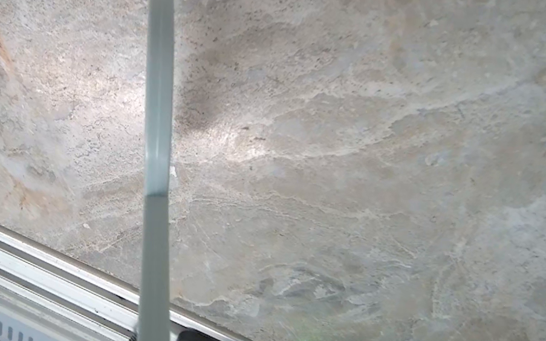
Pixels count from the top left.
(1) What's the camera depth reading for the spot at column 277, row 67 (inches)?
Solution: I'd say 8.6 inches.
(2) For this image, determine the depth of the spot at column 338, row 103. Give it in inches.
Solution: Close to 8.8 inches.
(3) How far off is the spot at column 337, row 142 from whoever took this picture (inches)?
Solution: Somewhere near 9.2 inches.
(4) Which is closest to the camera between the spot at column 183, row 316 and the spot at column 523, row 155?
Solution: The spot at column 523, row 155 sits closer.
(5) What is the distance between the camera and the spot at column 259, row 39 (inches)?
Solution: Roughly 8.3 inches.
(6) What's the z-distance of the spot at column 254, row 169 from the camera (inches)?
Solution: That's 9.6 inches.
